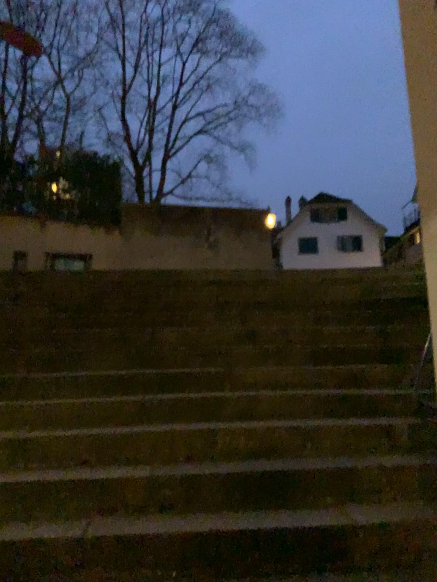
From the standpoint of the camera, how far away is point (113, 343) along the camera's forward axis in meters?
4.14

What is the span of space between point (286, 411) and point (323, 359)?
2.60 feet

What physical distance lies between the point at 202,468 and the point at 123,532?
1.79ft

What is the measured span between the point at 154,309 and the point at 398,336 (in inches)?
91.1

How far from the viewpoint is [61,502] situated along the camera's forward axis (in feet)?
7.99

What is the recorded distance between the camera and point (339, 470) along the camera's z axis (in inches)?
105

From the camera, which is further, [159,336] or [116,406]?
[159,336]

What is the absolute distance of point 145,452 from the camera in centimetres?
279

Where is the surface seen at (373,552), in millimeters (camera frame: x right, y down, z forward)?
(704, 1211, 2211)

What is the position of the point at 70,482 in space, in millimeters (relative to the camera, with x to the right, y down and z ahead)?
(-765, 1027, 2545)

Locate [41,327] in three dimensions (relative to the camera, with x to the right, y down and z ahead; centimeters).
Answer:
(-158, 38, 439)

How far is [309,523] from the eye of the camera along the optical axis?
7.50 feet

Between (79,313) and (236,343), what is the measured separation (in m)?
1.59

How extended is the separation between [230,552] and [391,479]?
0.99 meters

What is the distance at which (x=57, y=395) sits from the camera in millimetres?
3334

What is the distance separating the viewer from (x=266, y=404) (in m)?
3.30

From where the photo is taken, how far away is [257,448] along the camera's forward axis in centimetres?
284

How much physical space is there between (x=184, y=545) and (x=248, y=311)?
2.89m

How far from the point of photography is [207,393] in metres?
3.43
